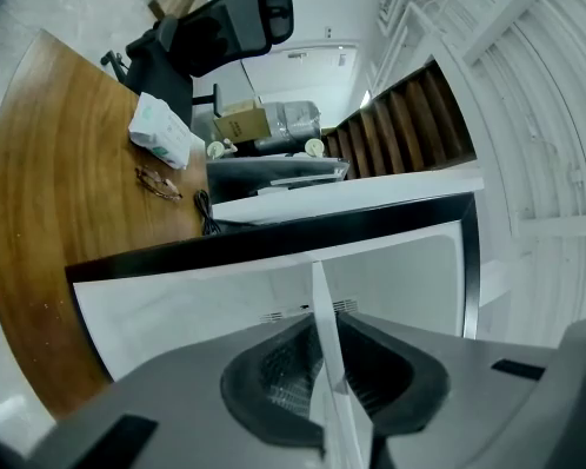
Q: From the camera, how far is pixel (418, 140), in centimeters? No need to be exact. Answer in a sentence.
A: The depth is 175 cm.
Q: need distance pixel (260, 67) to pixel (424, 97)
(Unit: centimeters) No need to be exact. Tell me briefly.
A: Somewhere around 284 cm.
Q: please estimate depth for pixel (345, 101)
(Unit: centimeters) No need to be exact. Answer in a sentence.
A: That's 355 cm.
